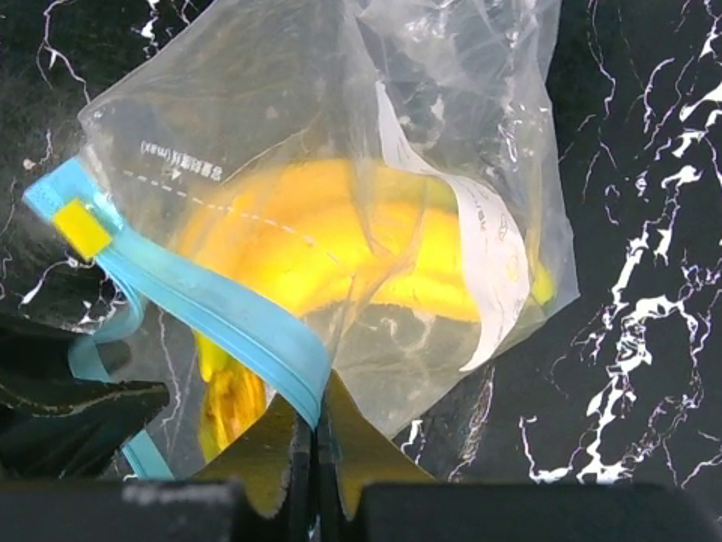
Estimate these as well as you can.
the spot at 17,288 depth from viewpoint: 12.7 inches.
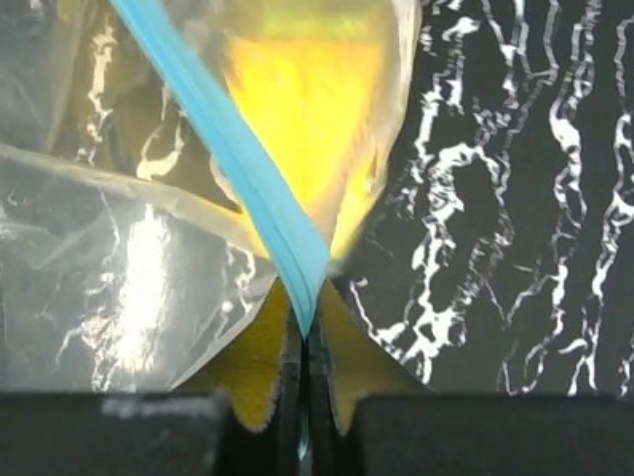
the spot at 217,202 depth from viewpoint: 14.0 inches.
